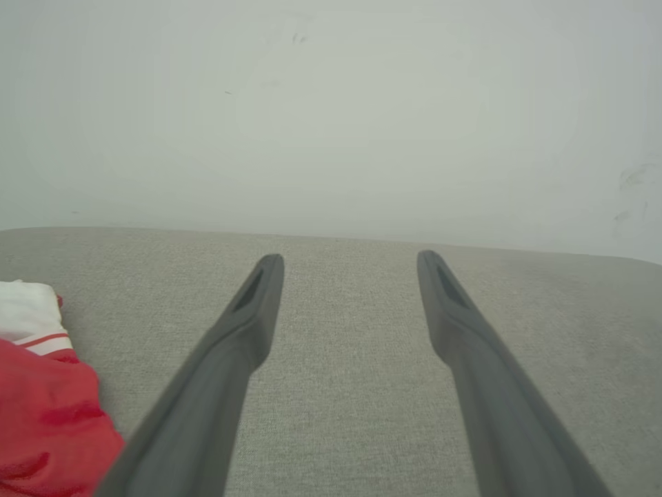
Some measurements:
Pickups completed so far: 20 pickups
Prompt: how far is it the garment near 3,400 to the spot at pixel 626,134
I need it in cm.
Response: That's roughly 93.3 cm.

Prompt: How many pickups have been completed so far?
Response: 20 pickups

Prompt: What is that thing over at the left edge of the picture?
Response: Red and white fabric item

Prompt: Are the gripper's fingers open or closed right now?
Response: Open

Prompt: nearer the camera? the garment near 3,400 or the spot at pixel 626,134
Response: It's the garment near 3,400.

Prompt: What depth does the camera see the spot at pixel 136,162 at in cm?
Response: 58.6 cm, roughly.

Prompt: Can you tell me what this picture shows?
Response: A gripper's two grey fingers reach over a grey textured surface, with a red and white piece of fabric at the left and a pale wall behind.

